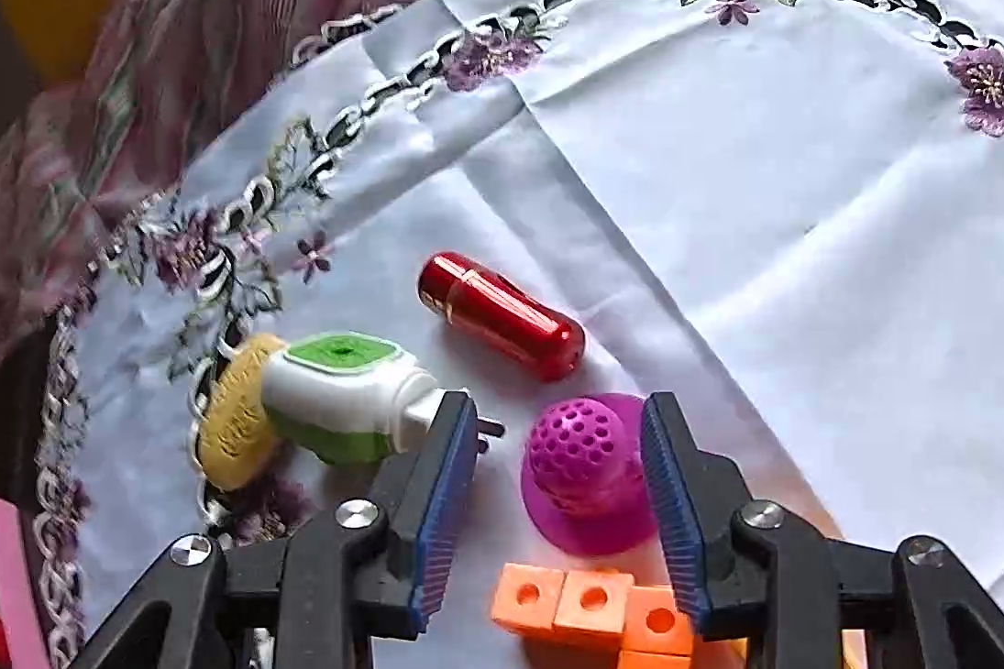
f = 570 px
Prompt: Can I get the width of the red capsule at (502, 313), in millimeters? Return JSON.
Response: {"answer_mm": 23}

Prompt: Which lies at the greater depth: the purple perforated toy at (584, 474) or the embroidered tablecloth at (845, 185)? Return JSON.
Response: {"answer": "embroidered tablecloth"}

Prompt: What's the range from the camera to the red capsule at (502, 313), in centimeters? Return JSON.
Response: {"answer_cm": 19.9}

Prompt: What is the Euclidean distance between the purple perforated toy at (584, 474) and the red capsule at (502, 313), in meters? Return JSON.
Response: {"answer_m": 0.072}

